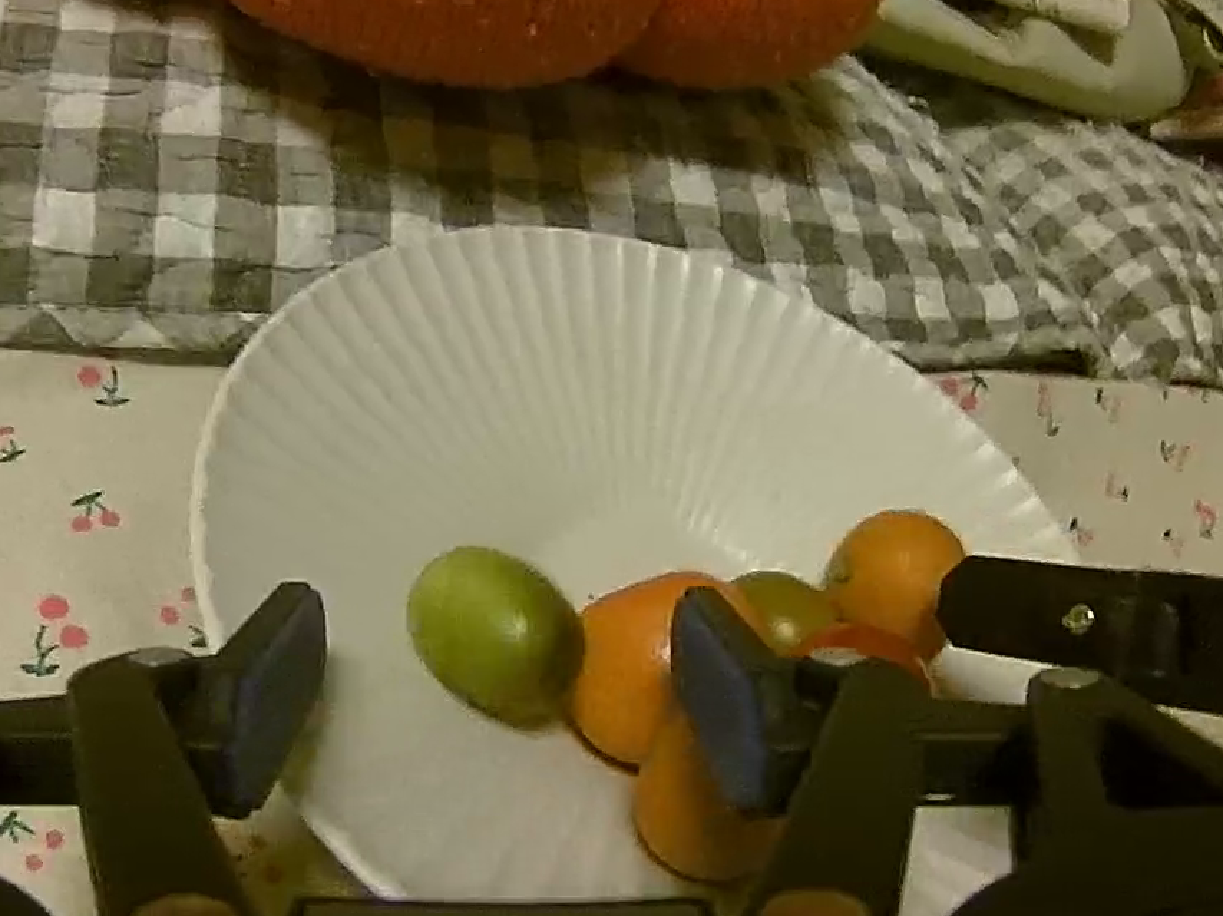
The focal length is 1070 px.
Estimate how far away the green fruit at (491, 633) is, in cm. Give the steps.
Actual size ≈ 3.5 cm
Opposite edges: (406, 605), (581, 664)
Size in pixels = √((581 − 406)² + (664 − 605)²) = 185 px
Depth = focal length × actual size ÷ size in pixels = 1070 × 3.5 ÷ 185 = 20.2 cm
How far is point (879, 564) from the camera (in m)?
0.218
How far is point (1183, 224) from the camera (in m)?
0.454
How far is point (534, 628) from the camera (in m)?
0.195
